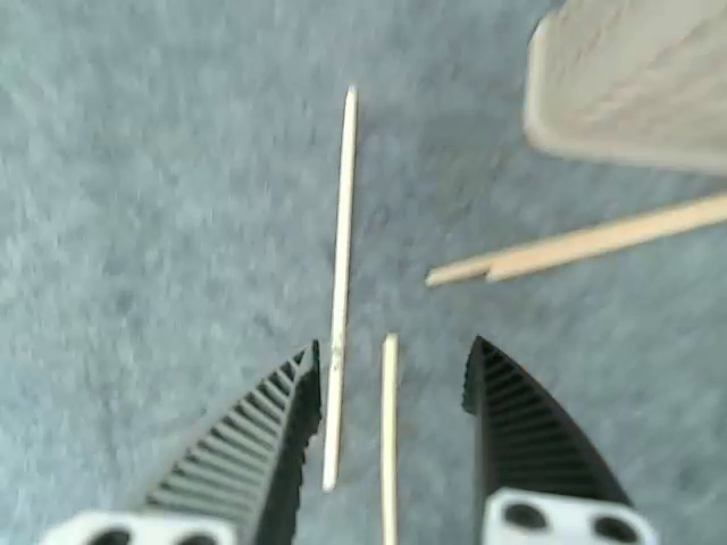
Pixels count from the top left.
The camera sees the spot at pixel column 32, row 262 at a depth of 25 cm.
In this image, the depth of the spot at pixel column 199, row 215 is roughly 25 cm.
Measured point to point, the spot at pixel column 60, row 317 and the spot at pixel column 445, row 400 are 19 cm apart.
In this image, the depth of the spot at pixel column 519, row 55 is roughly 26 cm.
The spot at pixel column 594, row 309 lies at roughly 25 cm from the camera.
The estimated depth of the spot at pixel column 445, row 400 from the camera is 25 cm.
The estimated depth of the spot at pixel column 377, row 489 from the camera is 25 cm.
